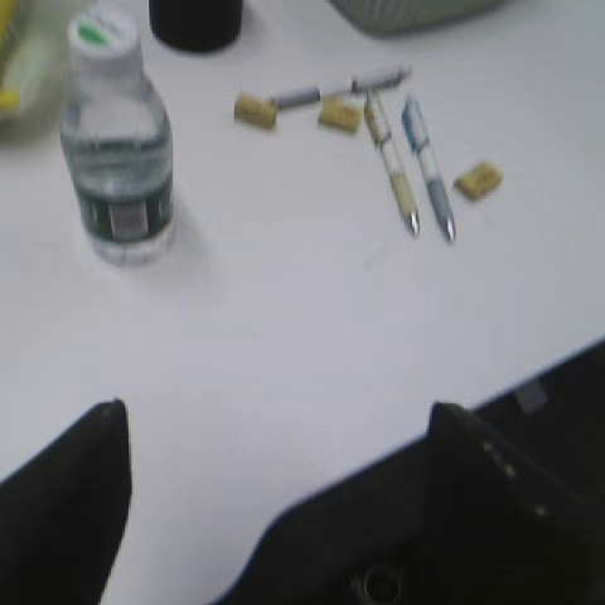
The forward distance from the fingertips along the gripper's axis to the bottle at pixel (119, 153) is 21.6 centimeters.
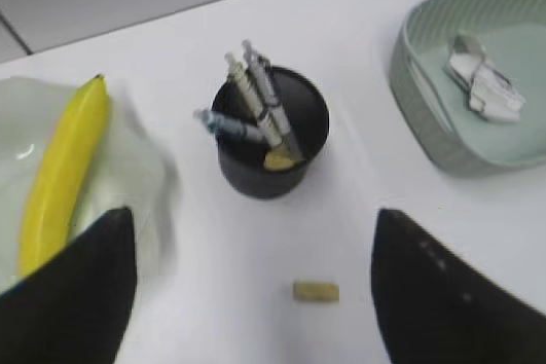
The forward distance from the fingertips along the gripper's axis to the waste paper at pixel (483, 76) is 32.5 centimeters.
